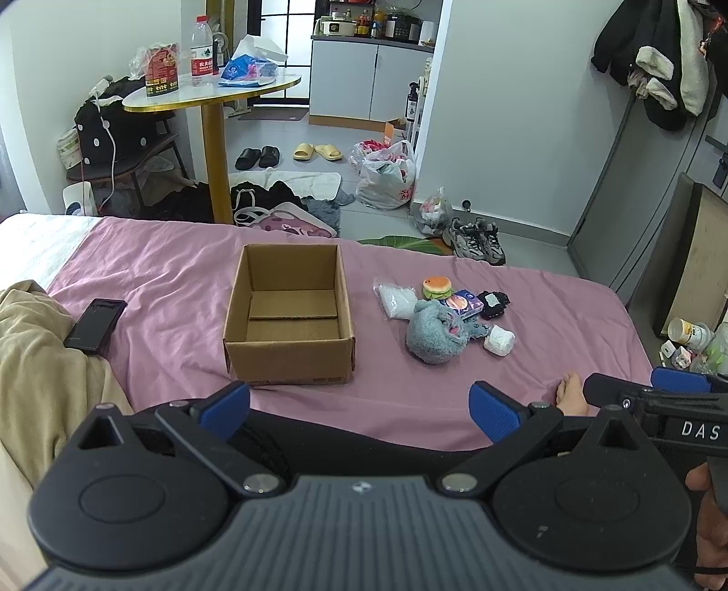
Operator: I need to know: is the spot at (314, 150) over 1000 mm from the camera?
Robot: yep
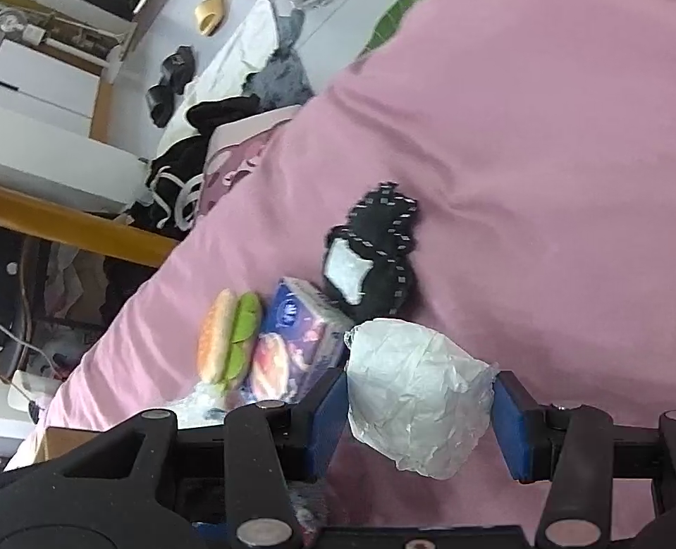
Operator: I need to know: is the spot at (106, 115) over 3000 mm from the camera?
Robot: nope
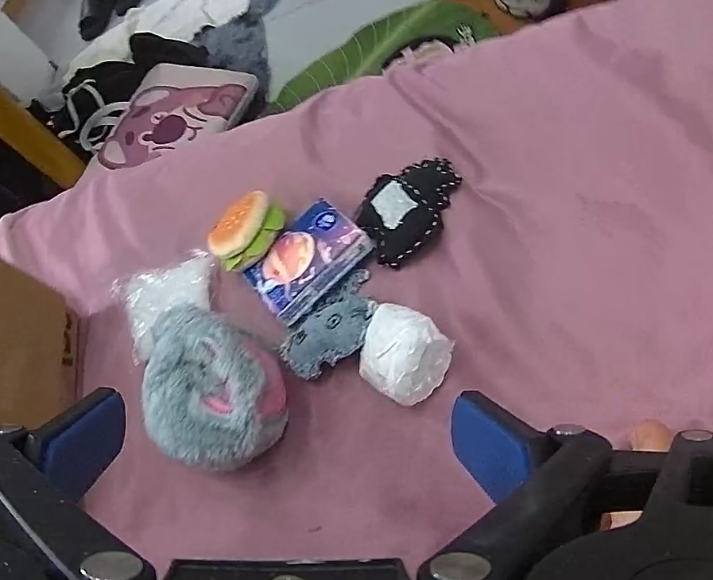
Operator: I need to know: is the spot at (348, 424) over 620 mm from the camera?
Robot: nope
